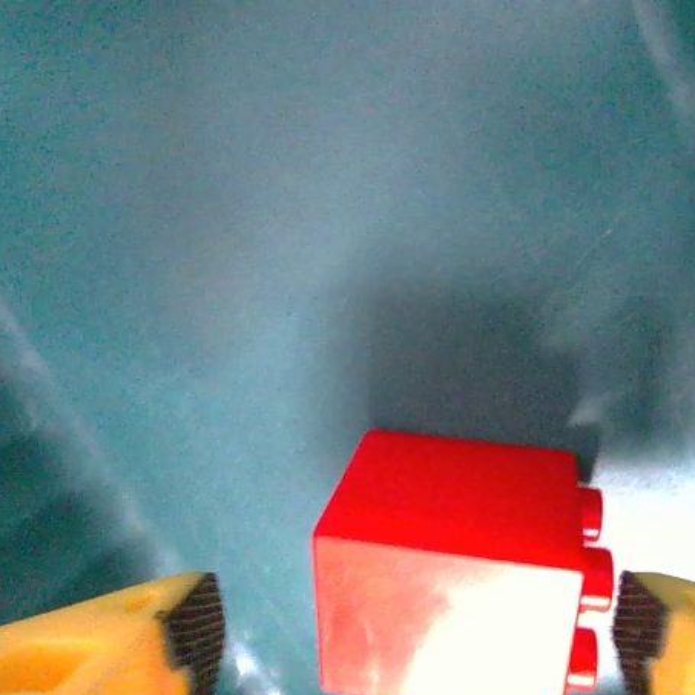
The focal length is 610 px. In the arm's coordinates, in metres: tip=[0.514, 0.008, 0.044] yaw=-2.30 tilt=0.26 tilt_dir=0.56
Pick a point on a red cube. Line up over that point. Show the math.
Red cube: pixel (457, 574)
Spot straight below the gripper: (420, 602)
Error right in the image ≈ 0.007 m
Error up in the image ≈ 0.010 m
Image right, in the arm's axes = (cos(yaw), sin(yaw)) = (cos(-2.30), sin(-2.30)) = (-0.666, -0.746)
Image up, in the arm's axes = (-sin(yaw), cos(yaw)) = (0.746, -0.666)
Move = error right × image right + error up × image up = 0.007 × (-0.666, -0.746) + 0.010 × (0.746, -0.666) = (0.003, -0.012) m
New position = tip + move = (0.514, 0.008) + (0.003, -0.012) = (0.517, -0.004) m
Distance to move = √(0.003² + (-0.012)²) = 0.012 m
Lined up before the move (within 0.02 m)? 0.012 < 0.02, so yes
